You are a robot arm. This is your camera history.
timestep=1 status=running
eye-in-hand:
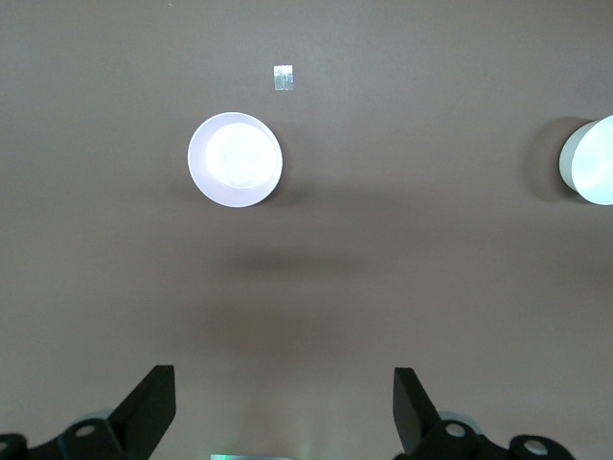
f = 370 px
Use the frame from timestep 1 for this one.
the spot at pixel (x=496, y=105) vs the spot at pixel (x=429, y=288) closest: the spot at pixel (x=496, y=105)
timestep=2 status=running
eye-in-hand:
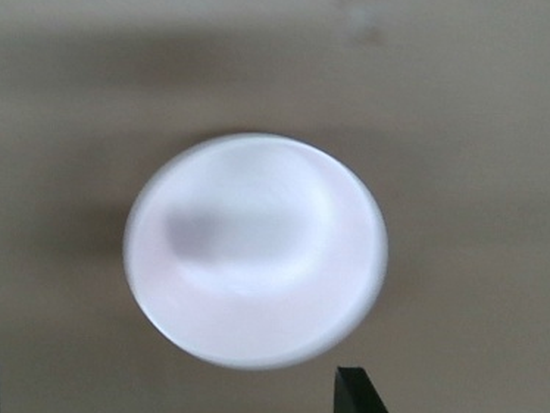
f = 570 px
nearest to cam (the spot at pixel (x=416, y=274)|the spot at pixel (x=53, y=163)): the spot at pixel (x=53, y=163)
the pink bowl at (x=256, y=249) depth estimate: 326 millimetres
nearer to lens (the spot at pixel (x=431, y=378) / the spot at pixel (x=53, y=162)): the spot at pixel (x=53, y=162)
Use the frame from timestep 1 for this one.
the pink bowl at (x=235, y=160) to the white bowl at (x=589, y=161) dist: 479 millimetres
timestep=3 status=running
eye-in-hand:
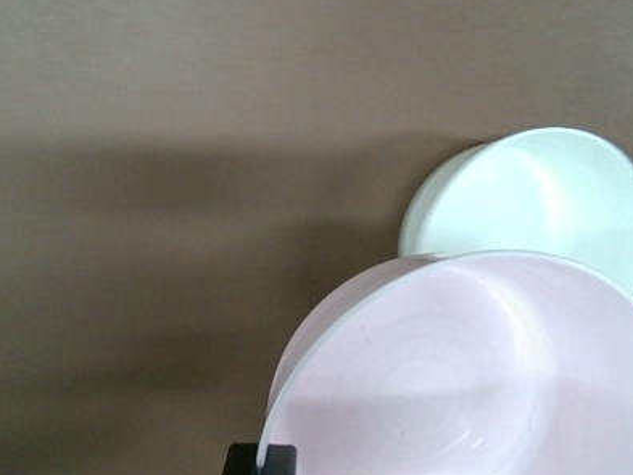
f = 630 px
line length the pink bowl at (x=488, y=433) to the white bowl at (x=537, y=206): 143 millimetres
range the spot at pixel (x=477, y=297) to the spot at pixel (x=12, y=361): 206 millimetres
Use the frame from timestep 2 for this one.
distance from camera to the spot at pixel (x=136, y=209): 297 millimetres
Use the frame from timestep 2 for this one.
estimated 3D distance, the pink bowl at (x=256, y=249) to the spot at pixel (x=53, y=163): 121 millimetres
